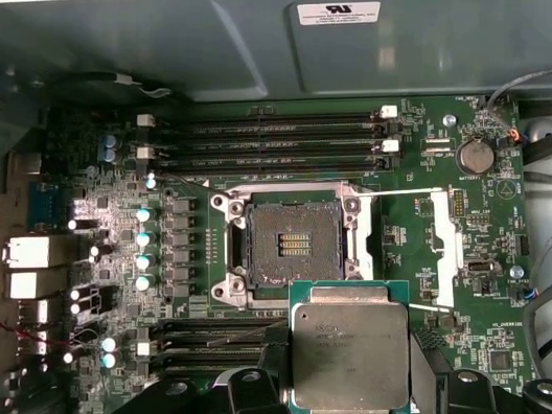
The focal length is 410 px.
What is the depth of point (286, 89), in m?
0.247
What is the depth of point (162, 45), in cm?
18.4
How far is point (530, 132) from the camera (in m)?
0.273
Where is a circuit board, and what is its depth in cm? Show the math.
Position in the image: (441, 174)
Edges: (86, 261), (527, 243)
Span in the image = sqrt((527 - 86)^2 + (261 - 243)^2) = 441 px
Actual span: about 27.1 cm
Depth = focal length * actual span / span in the image = 410 * 27.1 / 441 = 25.2 cm
